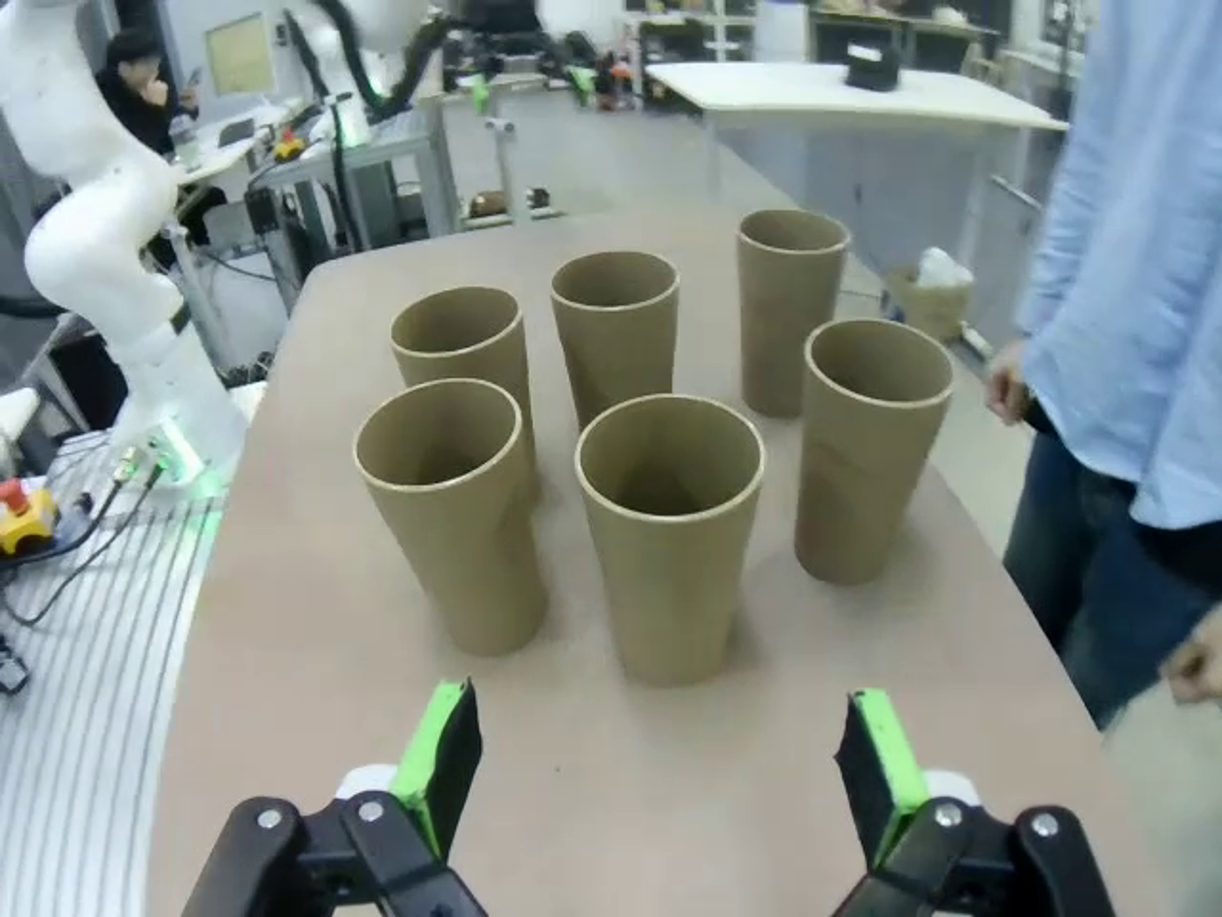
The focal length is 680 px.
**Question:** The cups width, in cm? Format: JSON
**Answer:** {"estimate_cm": 7.1}

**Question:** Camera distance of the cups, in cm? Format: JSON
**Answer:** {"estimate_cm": 28.5}

